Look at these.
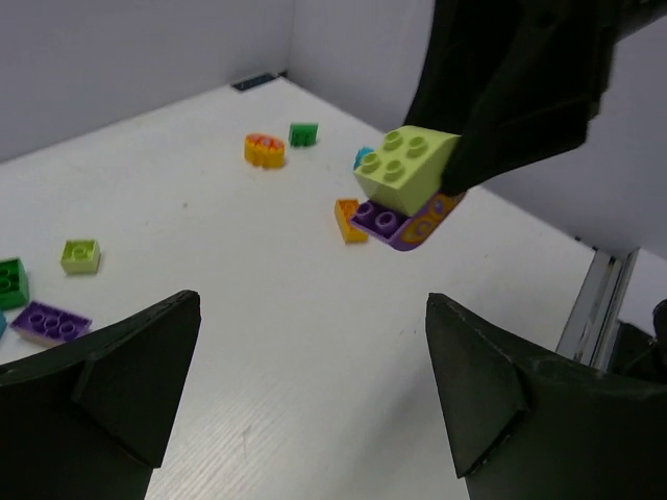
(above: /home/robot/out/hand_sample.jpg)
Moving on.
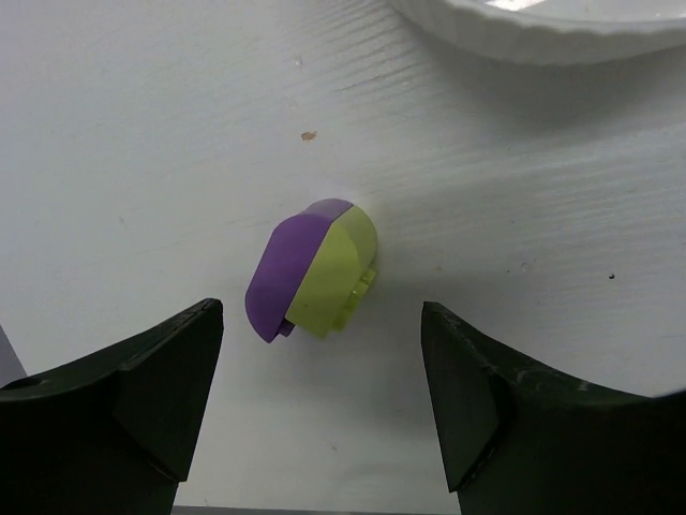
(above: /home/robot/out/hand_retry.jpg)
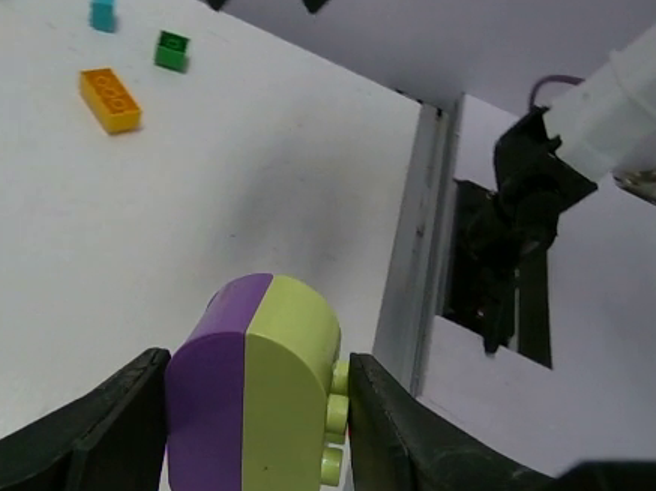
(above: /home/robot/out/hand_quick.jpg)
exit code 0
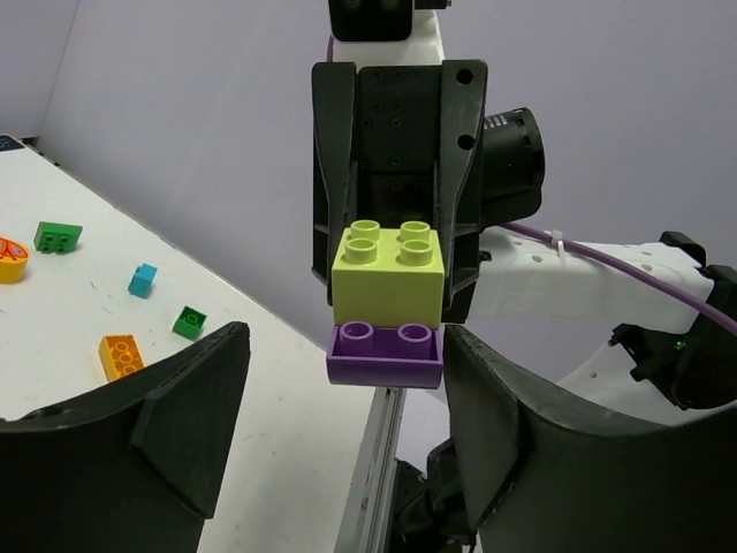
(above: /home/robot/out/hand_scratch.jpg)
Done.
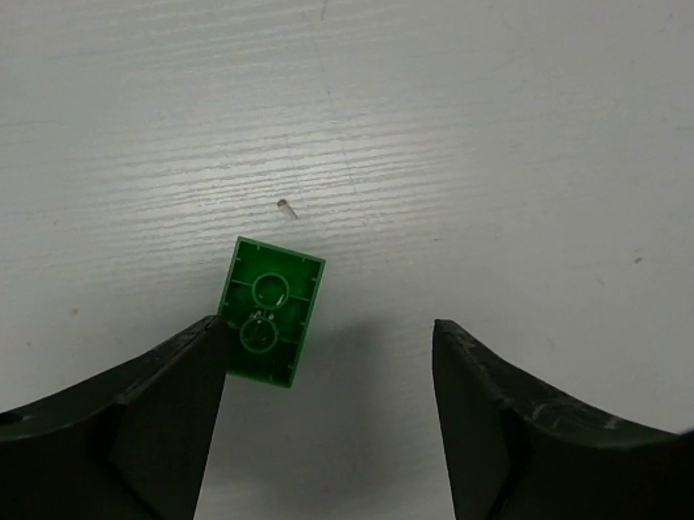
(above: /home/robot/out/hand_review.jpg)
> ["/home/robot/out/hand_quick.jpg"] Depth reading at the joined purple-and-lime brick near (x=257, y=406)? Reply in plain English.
Roughly 0.128 m.
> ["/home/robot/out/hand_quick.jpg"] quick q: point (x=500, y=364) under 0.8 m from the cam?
Yes.
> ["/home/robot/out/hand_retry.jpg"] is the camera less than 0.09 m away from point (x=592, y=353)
No.
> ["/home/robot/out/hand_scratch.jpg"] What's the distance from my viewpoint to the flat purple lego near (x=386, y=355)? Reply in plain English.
Around 0.128 m.
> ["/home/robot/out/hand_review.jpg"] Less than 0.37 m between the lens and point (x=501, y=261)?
Yes.
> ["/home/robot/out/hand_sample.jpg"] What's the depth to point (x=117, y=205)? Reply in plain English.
Looks like 0.527 m.
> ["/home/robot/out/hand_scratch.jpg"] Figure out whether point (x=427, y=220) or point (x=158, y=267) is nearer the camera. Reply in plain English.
That would be point (x=427, y=220).
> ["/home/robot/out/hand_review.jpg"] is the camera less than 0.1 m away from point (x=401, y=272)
No.
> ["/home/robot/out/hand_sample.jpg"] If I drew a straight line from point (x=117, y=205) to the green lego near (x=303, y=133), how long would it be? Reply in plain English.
Estimated: 0.305 m.
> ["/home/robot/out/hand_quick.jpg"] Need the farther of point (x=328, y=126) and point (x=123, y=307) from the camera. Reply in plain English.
I'd go with point (x=328, y=126).
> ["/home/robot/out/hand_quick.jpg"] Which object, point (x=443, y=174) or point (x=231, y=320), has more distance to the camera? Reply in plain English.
Point (x=443, y=174) is further away.
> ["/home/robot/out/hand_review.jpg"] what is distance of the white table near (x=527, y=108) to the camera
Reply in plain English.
It's about 0.212 m away.
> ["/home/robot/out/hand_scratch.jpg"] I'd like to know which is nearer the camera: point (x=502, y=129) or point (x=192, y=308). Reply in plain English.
Point (x=502, y=129) is the nearer one.
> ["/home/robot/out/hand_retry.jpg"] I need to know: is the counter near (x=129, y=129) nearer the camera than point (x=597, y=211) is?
No.
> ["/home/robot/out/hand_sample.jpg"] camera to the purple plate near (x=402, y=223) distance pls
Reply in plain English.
0.190 m.
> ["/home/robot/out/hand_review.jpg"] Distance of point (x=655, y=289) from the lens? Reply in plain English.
0.222 m, roughly.
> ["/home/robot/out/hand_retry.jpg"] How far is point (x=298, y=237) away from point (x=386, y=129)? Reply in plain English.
That's roughly 0.067 m.
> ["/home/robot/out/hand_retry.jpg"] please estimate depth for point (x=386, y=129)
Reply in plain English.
About 0.167 m.
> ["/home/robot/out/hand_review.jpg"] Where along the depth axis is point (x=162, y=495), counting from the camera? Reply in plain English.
I'd estimate 0.098 m.
